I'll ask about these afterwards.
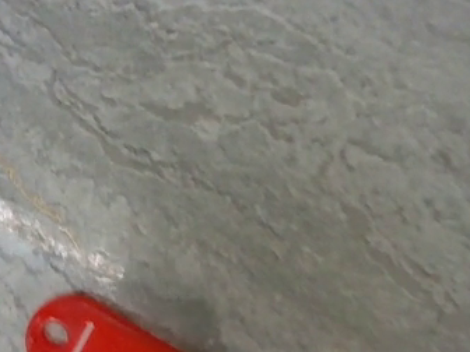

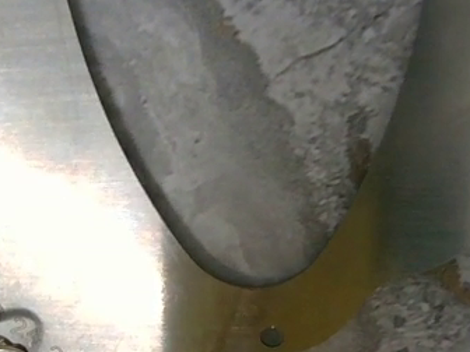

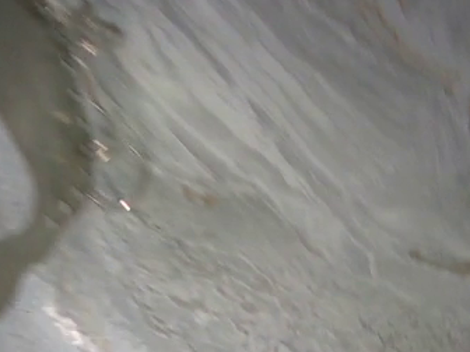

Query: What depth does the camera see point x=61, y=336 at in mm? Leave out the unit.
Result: 186
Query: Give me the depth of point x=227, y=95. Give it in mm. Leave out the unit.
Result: 185
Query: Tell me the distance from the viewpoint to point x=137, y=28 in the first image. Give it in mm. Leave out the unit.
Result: 105
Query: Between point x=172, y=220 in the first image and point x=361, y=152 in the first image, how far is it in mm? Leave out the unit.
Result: 39
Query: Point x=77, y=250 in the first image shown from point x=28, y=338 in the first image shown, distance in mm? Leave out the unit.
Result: 23
